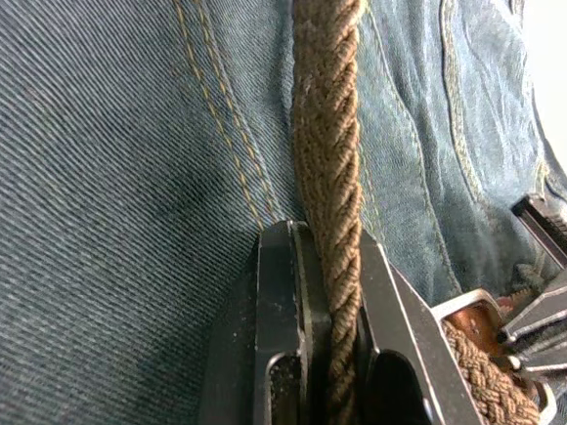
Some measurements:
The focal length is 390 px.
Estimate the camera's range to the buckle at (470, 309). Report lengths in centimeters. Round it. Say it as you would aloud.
eleven centimetres
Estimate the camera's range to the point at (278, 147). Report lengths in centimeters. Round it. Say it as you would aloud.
eleven centimetres
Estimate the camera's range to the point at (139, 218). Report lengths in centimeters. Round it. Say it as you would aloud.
eight centimetres
